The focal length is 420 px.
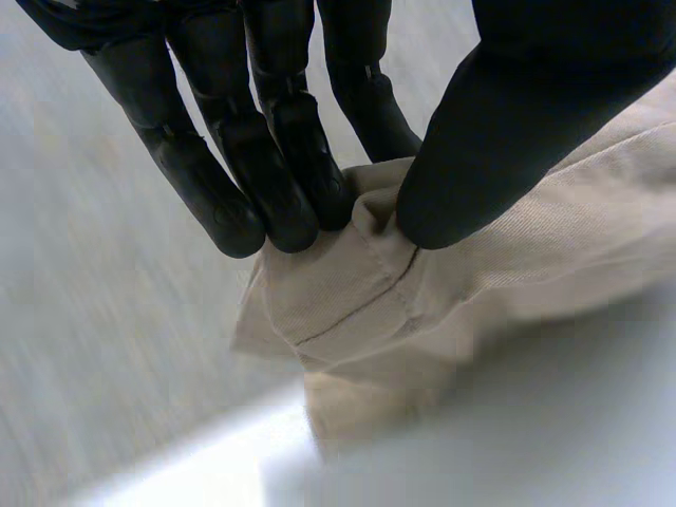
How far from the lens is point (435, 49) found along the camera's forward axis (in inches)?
26.85

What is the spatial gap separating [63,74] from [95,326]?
327mm

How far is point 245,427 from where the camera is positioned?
48.6 centimetres

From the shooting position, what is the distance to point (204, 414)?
570mm

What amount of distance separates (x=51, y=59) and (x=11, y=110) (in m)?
0.08

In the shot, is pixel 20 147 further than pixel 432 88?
No

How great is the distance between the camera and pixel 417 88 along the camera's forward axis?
672mm

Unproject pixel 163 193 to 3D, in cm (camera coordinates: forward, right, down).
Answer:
(56.0, -23.8, -8.6)

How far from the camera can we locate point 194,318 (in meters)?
0.57

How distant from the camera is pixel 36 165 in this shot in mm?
517

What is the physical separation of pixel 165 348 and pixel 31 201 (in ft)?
0.82

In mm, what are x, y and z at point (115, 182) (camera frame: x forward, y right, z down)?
(543, -294, -99)

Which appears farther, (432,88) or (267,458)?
(432,88)

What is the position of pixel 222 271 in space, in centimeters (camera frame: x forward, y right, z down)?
(58.1, -16.3, 2.1)

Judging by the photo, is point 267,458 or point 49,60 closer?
point 267,458

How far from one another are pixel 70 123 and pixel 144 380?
34.9 centimetres

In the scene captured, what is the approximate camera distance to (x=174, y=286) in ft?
1.85

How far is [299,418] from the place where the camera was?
45.0cm

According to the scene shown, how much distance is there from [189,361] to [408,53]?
57.9 centimetres

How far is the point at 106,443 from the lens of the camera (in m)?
0.54

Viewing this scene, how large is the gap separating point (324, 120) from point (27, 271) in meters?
0.45
